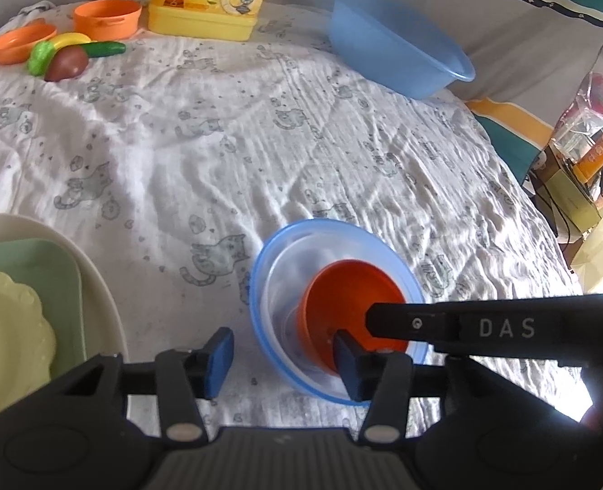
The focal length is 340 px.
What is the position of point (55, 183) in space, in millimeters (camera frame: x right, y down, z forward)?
(-172, -45, 187)

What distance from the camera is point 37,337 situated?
0.124 metres

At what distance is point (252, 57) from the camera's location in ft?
1.214

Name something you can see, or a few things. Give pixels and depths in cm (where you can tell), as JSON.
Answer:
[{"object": "blue-rimmed clear bowl", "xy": [279, 262]}, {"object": "cat-print cloth", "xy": [234, 154], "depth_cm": 26.3}]

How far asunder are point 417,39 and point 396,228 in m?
0.480

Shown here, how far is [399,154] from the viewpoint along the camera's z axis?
14.18 inches

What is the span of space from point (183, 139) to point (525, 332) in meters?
0.259

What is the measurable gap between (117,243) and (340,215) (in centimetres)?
16.7

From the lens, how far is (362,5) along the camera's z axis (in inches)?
19.75

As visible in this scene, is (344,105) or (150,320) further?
(344,105)

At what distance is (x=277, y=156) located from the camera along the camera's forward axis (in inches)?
11.06

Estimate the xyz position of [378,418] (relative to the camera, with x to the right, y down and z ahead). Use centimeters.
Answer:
(1.8, 3.8, 6.6)

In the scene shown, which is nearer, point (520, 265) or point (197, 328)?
point (197, 328)

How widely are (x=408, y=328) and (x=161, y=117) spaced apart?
0.255 metres

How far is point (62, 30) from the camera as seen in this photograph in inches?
11.34

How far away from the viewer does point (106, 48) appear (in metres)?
0.279

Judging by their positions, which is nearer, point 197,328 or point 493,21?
point 197,328

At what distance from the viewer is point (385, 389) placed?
7.9 cm
